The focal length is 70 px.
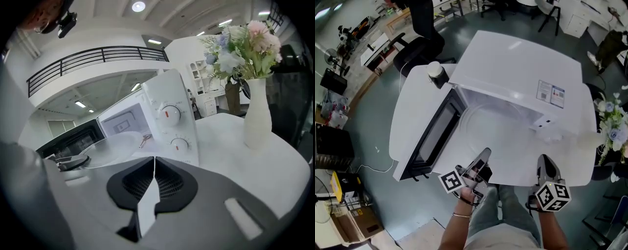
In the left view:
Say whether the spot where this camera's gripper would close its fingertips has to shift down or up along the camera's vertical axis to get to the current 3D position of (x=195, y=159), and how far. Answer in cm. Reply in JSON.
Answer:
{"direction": "down", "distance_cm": 3.9}

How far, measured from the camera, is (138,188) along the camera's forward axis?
0.069m

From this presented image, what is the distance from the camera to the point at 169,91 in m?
0.124

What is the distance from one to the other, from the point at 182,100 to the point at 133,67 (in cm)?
277.9

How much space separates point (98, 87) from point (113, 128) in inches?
115.66

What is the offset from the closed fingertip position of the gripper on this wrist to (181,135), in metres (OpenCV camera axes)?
(0.060, -0.028, 0.043)

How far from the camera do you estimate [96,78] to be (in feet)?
5.283

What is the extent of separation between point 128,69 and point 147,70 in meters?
0.772

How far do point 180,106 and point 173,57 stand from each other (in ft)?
12.184

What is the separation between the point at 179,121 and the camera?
0.139 m

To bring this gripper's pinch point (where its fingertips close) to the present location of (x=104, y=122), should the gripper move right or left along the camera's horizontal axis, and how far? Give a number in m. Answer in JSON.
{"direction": "left", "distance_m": 0.264}

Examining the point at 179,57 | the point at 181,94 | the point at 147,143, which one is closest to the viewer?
the point at 181,94

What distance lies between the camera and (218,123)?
1.083 feet

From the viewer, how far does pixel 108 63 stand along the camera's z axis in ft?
5.280

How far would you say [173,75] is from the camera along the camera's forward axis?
4.38 inches

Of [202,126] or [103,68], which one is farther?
[103,68]

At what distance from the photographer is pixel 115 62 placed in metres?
1.705

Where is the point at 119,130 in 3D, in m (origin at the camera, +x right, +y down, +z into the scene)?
(-0.241, 0.049, 0.446)

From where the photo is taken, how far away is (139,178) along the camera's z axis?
7.3cm

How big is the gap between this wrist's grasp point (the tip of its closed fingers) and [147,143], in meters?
0.243

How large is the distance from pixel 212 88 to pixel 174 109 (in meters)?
2.964

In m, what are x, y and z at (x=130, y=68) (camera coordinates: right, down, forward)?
(-0.847, -1.778, 2.005)

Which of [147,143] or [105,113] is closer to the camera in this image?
[105,113]

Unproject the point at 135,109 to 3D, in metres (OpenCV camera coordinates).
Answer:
(-0.155, -0.098, 0.523)

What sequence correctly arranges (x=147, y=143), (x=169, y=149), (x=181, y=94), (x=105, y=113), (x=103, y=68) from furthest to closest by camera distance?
(x=103, y=68), (x=147, y=143), (x=105, y=113), (x=169, y=149), (x=181, y=94)

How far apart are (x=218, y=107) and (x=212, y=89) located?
0.710 m

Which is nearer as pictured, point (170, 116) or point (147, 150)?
point (170, 116)
